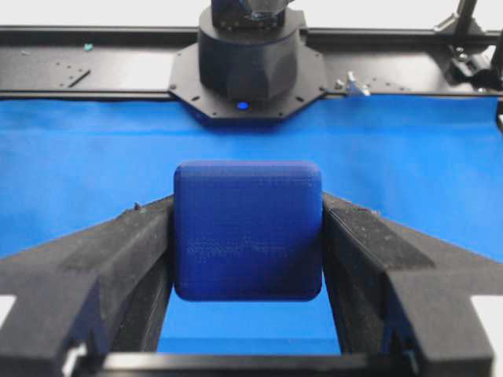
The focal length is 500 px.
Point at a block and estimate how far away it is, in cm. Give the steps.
Pixel: (247, 239)
Edges: (173, 230), (320, 230)
Size in pixels = 320 − 173 = 147 px
True size ≈ 4.2 cm
Distance = focal length × true size / size in pixels = 500 × 4.2 / 147 = 14.3 cm
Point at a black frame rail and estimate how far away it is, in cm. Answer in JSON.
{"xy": [95, 75], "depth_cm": 69.9}
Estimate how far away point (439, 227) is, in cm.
50.3
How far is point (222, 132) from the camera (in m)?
0.602
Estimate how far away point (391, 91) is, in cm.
66.5
